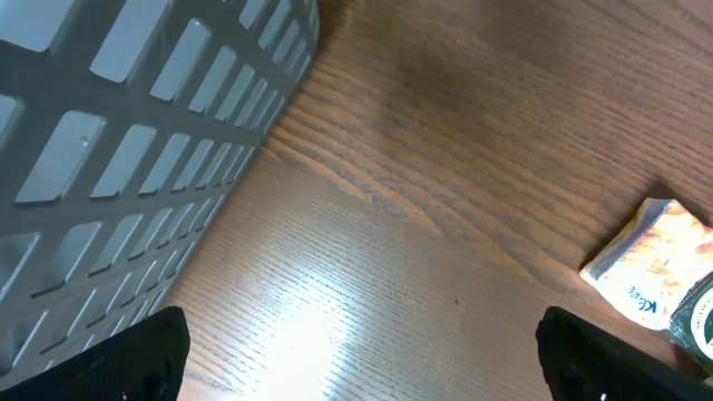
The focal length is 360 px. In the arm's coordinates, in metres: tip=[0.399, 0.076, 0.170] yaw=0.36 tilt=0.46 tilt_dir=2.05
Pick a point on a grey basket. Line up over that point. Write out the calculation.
Grey basket: at (149, 82)
Going straight down, the gripper lands at: (371, 245)
Error right in the image ≈ -0.059 m
Error up in the image ≈ 0.067 m
Image right, in the arm's axes = (cos(yaw), sin(yaw)) = (cos(0.36), sin(0.36)) = (0.936, 0.352)
Image up, in the arm's axes = (-sin(yaw), cos(yaw)) = (-0.352, 0.936)
Move = error right × image right + error up × image up = -0.059 × (0.936, 0.352) + 0.067 × (-0.352, 0.936) = (-0.079, 0.042) m
Goal = tip + move = (0.399, 0.076) + (-0.079, 0.042) = (0.320, 0.118) m
Length of the move = √((-0.079)² + 0.042²) = 0.089 m
Lined up before moving (within 0.02 m)? 0.089 ≥ 0.02, so no
